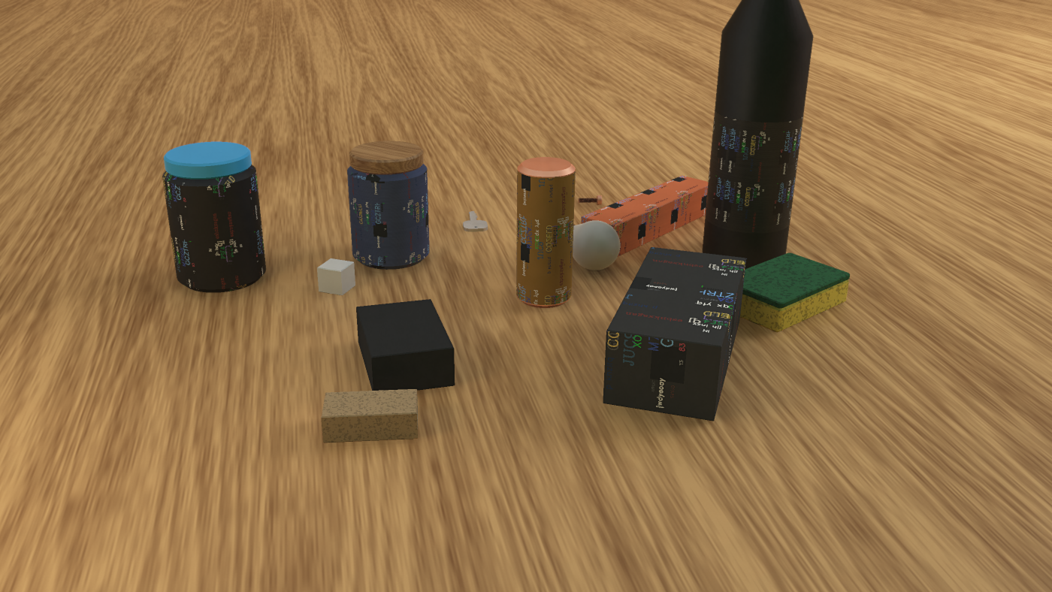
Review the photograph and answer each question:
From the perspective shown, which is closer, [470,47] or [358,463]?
[358,463]

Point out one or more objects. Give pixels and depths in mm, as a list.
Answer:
- jar (214, 216): 933 mm

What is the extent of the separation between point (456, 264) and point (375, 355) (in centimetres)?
27.8

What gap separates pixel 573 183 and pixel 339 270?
0.786 ft

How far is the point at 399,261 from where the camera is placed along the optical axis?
1019mm

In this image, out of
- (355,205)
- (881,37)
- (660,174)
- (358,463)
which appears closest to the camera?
(358,463)

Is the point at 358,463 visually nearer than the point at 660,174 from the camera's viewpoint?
Yes

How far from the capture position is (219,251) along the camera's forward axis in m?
0.947

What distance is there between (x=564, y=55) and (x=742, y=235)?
3.816ft

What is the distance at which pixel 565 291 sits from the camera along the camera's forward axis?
944 millimetres

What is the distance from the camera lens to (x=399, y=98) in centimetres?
172.2

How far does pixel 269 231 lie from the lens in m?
1.126

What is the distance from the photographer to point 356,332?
0.894 meters

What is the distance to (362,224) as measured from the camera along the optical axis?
1008mm

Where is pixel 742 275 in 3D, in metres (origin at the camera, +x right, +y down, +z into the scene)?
(0.186, -0.018, 0.865)

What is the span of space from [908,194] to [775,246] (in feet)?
1.112

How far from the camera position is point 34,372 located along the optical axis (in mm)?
820

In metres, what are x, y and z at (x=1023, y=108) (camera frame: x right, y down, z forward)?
(0.848, -0.320, 1.709)
